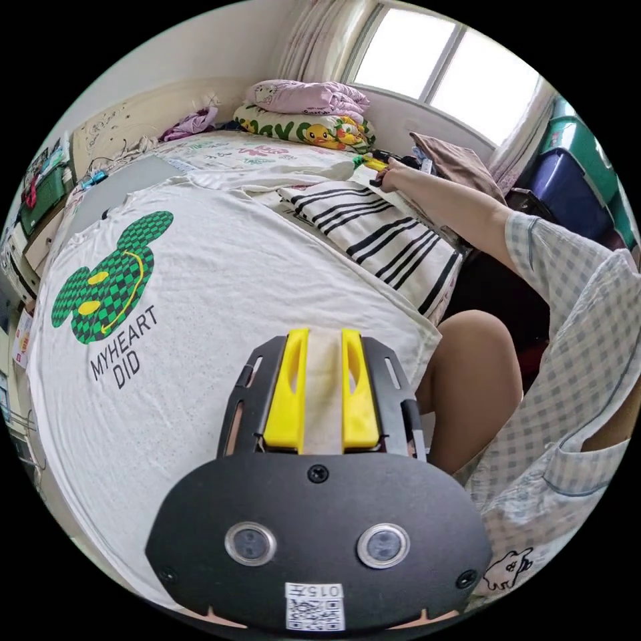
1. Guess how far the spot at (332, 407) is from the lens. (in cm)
Relative to the camera, the spot at (332, 407) sits at a depth of 19 cm.
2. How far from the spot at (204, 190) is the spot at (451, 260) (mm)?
The spot at (451, 260) and the spot at (204, 190) are 645 mm apart.
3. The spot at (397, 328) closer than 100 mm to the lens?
No
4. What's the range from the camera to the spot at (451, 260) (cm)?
Looking through the camera, the spot at (451, 260) is about 38 cm away.
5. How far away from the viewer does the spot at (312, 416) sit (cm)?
Relative to the camera, the spot at (312, 416) sits at a depth of 18 cm.
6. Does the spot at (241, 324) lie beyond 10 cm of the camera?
Yes
